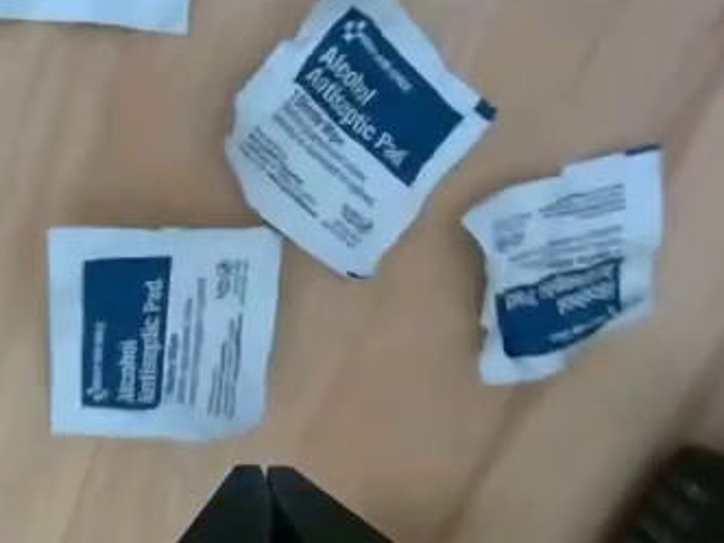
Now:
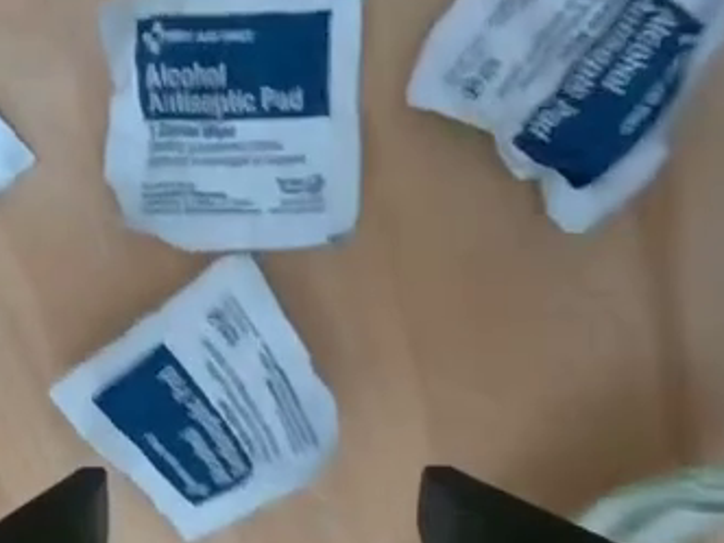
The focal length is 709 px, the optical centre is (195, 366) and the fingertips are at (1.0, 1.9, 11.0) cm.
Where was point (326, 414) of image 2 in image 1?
[254, 402]
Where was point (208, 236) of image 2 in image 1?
[269, 205]
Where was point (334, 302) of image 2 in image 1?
[309, 317]
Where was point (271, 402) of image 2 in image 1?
[215, 362]
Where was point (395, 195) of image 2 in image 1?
[400, 276]
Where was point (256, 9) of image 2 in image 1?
[424, 74]
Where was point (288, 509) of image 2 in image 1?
[152, 453]
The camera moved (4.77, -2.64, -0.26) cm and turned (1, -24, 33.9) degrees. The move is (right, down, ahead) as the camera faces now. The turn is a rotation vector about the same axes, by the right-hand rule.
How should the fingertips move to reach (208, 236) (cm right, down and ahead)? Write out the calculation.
Same point in image 1: (269, 205)
Lens distortion: small
Corrected for the turn = (269, 205) rotated by (-1, 24, -33.9) degrees = (464, 94)
Disparity in x = 464 - 208 = 256 px
Pixels from centre = 464 - 195 = 269 px
Depth = (focal length · move right - pixels from centre · move ahead) / disparity = (709 · 4.77 - 269 · (-0.26)) / 256 = (3381.93 - (-69.94)) / 256 = 3451.87 / 256 = 13.5 cm
Right of the camera = (x - centre x) · depth / focal length = (208 - 195) · 13.5 / 709 = 0.2 cm
Down from the camera = (y - centre y) · depth / focal length = (236 - 366) · 13.5 / 709 = -2.5 cm
From the fingertips = (right, down, depth) - fingertips = (0.2, -2.5, 13.5) - (1.0, 1.9, 11.0) = (-0.8, -4.4, 2.5) cm
Would closing now pinch that exact spot? no
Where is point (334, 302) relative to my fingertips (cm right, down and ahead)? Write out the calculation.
Same point in image 1: (309, 317)
Lens distortion: small
Corrected for the turn = (309, 317) rotated by (-1, 24, -33.9) degrees = (582, 163)
Disparity in x = 582 - 334 = 248 px
Pixels from centre = 582 - 195 = 387 px
Depth = (focal length · move right - pixels from centre · move ahead) / disparity = (709 · 4.77 - 387 · (-0.26)) / 248 = (3381.93 - (-100.62)) / 248 = 3482.55 / 248 = 14.0 cm
Right of the camera = (x - centre x) · depth / focal length = (334 - 195) · 14.0 / 709 = 2.7 cm
Down from the camera = (y - centre y) · depth / focal length = (302 - 366) · 14.0 / 709 = -1.3 cm
From the fingertips = (right, down, depth) - fingertips = (2.7, -1.3, 14.0) - (1.0, 1.9, 11.0) = (1.7, -3.2, 3.0) cm
Would closing now pinch that exact spot? no
